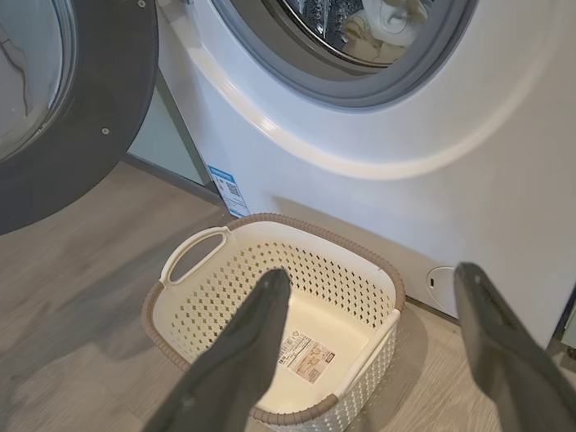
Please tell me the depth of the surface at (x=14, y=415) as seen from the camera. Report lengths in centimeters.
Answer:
It's about 64.1 centimeters away.
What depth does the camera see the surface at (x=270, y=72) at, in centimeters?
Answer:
It's about 47.8 centimeters away.
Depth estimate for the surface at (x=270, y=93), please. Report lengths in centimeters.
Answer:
The surface at (x=270, y=93) sits about 50.0 centimeters away.
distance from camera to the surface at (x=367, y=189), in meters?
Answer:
Estimated at 0.463 meters.
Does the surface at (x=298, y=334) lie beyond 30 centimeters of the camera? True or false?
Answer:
true
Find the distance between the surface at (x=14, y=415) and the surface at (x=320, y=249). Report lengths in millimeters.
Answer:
I get 509 millimeters.
